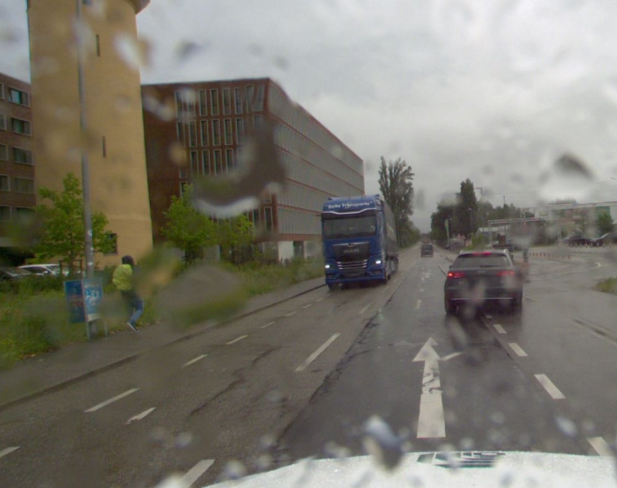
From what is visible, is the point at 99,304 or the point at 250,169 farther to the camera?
the point at 250,169

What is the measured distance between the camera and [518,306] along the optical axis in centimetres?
1070

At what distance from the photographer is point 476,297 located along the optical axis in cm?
1084

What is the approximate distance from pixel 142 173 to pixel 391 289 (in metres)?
42.3

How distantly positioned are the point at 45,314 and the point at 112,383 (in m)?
4.20

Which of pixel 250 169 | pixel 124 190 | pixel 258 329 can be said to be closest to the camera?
pixel 258 329

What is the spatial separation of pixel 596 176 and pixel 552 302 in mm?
3651

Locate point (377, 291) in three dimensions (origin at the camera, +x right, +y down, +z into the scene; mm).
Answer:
(2590, 1689, 19535)

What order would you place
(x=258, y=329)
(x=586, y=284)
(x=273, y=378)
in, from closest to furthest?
(x=273, y=378)
(x=258, y=329)
(x=586, y=284)

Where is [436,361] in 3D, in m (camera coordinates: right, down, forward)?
(1.65, 1.50, 6.76)

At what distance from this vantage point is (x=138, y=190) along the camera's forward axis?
56.2 m

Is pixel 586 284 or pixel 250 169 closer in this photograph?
pixel 586 284

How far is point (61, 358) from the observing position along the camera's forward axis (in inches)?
430

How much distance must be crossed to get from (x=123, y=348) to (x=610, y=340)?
8634 mm

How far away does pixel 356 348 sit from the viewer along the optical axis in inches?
330

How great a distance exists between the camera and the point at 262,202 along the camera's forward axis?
6465 cm

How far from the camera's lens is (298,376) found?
22.5 ft

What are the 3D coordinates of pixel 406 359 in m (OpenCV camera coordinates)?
(1.33, 1.51, 7.06)

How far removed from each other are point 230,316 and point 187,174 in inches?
2094

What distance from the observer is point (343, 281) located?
23.1 m

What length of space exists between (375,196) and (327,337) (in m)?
15.5

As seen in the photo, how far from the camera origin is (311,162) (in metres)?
80.9

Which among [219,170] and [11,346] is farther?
[219,170]
